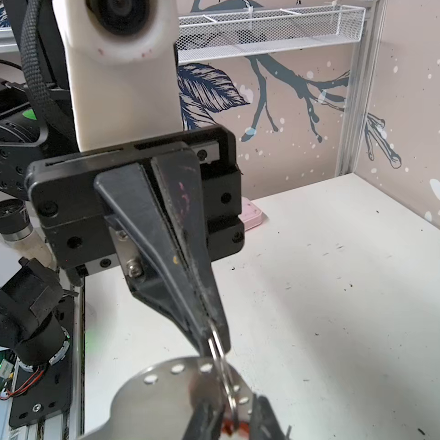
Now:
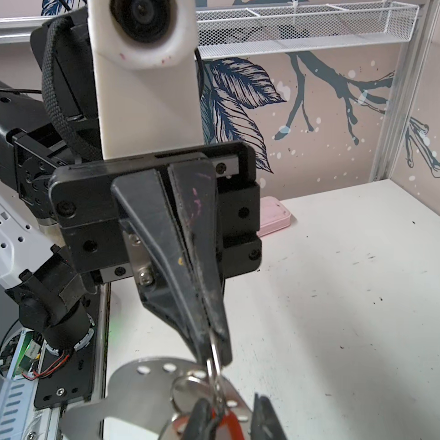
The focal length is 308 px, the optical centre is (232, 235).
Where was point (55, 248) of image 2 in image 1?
[23, 260]
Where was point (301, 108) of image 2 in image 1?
[264, 110]
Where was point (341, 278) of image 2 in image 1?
[313, 269]
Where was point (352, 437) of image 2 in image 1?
[330, 417]
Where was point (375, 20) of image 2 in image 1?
[327, 22]
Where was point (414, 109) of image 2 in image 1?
[370, 105]
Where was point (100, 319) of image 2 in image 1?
[75, 331]
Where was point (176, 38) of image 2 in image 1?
moved
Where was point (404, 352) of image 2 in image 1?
[375, 333]
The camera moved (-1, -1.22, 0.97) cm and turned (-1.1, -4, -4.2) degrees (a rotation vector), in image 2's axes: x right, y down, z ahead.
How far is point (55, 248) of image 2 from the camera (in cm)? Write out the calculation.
Match in image 1: (23, 260)
Lens distortion: small
Without the rotation = (23, 260) rotated by (1.1, 4, 4.2) degrees = (52, 239)
Disparity in y = 239 - 248 = -9 px, too small to triangulate
Depth by eye ≈ 39.7 cm
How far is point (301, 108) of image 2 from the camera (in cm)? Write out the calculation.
Match in image 1: (264, 110)
Lens distortion: small, but non-square pixels can throw off triangulation
Depth by eye ≈ 71.9 cm
